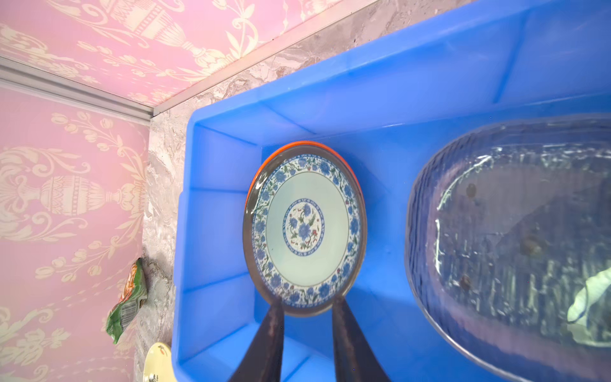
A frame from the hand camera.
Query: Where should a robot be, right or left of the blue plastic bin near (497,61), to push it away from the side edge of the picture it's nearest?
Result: right
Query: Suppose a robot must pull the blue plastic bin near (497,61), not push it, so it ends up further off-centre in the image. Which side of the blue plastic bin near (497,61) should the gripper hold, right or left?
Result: right
